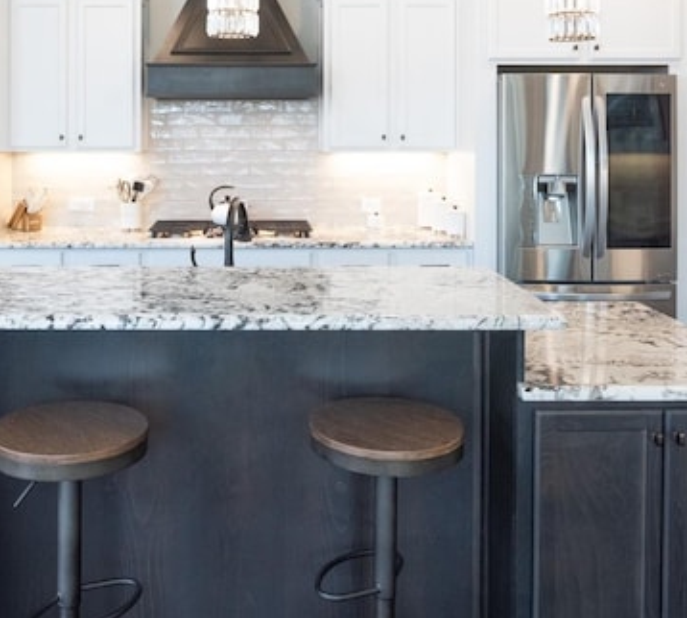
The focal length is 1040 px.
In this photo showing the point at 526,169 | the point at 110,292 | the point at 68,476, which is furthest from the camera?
the point at 526,169

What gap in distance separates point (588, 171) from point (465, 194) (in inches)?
24.3

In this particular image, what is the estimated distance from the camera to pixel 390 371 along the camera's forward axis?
252 cm

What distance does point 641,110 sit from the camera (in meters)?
5.13

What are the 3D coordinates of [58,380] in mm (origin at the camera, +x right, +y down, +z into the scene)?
(-686, 172, 2452)

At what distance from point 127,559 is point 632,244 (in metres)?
3.39

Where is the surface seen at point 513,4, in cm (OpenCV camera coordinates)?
(79, -143, 511)

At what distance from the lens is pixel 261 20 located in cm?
534

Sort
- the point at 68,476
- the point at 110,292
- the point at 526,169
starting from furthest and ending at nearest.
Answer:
the point at 526,169 > the point at 110,292 > the point at 68,476

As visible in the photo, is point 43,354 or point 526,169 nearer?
point 43,354

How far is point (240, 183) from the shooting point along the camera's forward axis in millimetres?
5786

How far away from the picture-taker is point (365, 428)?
85.7 inches

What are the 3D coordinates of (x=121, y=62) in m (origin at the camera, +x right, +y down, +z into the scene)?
(-1.11, -1.24, 5.23)

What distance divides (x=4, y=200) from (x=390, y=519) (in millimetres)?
3883

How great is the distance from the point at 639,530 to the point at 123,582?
1122mm

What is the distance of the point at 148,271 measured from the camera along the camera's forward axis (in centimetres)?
282

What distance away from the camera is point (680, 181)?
5248mm

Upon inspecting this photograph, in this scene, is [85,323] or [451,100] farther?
[451,100]

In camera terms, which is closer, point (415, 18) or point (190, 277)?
point (190, 277)

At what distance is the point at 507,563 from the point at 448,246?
2924 mm

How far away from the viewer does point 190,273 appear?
2768 millimetres

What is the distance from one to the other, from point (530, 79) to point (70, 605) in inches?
146

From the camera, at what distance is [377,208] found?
5.75 meters
